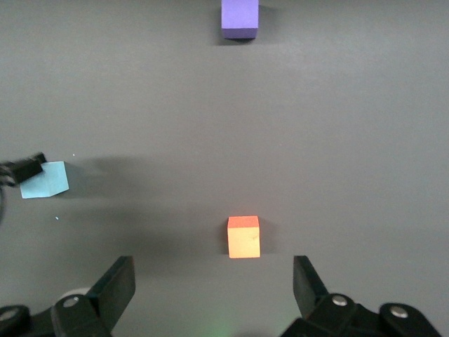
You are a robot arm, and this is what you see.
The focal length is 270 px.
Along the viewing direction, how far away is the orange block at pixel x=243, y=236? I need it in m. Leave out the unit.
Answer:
0.528
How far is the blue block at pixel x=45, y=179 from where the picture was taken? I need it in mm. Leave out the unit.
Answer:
524
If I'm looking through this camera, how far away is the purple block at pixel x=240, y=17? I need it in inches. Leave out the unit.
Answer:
17.9
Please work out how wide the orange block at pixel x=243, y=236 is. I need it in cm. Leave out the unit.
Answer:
6.3
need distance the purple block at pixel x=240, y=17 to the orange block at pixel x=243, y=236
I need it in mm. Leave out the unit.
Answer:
395
